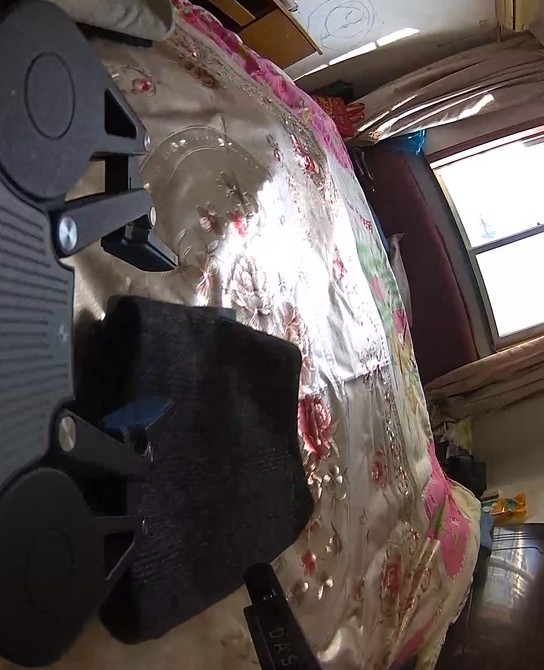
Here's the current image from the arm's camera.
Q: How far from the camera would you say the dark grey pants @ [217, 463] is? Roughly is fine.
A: approximately 22 cm
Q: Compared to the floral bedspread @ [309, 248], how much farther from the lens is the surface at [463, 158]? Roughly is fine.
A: approximately 135 cm
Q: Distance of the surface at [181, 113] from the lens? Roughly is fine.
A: approximately 36 cm
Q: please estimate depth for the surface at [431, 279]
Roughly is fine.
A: approximately 199 cm
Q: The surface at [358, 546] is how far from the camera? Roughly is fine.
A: approximately 49 cm
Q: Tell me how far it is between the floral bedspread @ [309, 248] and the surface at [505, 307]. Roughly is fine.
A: approximately 210 cm
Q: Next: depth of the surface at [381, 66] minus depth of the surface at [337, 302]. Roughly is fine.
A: approximately 116 cm
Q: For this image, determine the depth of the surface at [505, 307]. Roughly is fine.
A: approximately 198 cm
